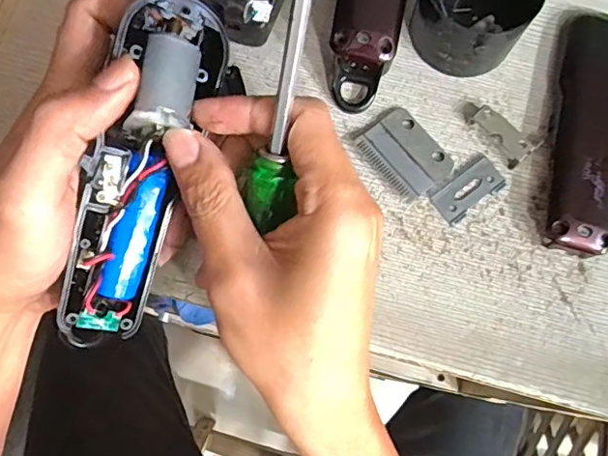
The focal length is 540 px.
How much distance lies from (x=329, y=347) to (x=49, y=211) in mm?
118

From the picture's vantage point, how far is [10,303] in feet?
0.76

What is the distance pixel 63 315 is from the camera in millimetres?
234

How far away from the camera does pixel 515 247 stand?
282 mm

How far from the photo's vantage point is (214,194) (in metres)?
0.22

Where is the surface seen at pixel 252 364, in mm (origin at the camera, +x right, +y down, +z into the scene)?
(-20, 54, 214)

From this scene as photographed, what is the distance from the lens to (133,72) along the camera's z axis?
200 mm

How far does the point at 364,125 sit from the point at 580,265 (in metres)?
0.14

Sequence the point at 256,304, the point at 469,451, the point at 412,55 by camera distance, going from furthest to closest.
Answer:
1. the point at 469,451
2. the point at 412,55
3. the point at 256,304

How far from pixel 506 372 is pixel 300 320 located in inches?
4.96

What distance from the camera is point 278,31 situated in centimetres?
31.1

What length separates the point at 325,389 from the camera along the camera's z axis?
21.6cm

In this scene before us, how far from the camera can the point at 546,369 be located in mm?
267

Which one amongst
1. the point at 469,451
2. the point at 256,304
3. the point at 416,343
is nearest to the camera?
the point at 256,304

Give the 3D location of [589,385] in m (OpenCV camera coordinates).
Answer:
(0.141, 0.078, 0.265)

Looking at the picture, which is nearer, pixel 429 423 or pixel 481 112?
pixel 481 112

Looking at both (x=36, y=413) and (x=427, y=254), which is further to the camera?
(x=36, y=413)

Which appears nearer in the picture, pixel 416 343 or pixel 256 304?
pixel 256 304

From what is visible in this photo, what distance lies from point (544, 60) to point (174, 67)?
0.21 metres

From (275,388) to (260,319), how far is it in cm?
3.0

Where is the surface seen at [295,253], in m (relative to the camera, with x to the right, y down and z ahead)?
(-0.003, 0.010, 0.207)

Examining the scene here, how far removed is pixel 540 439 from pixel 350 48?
0.89 m

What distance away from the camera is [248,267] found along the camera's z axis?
211 millimetres
